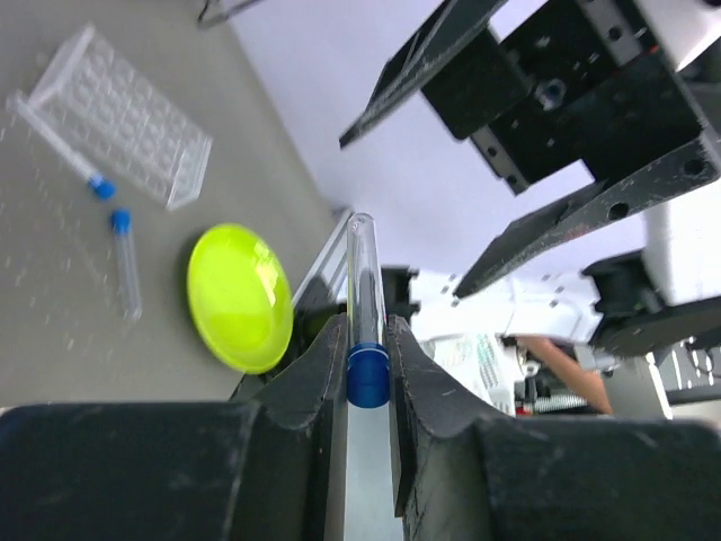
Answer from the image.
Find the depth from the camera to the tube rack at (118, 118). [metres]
From the viewpoint of this photo, the tube rack at (118, 118) is 0.360 m away.
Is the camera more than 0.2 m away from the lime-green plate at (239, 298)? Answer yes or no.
yes
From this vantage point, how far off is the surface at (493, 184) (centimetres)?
The range from the camera to the surface at (493, 184) is 71.4 cm.
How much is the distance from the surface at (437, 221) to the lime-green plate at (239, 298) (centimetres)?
The estimated distance from the lime-green plate at (239, 298) to the surface at (437, 221) is 42.5 cm.
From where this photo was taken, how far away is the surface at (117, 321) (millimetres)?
From the lens, the surface at (117, 321) is about 332 mm away.
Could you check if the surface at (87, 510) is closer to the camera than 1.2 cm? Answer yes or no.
no
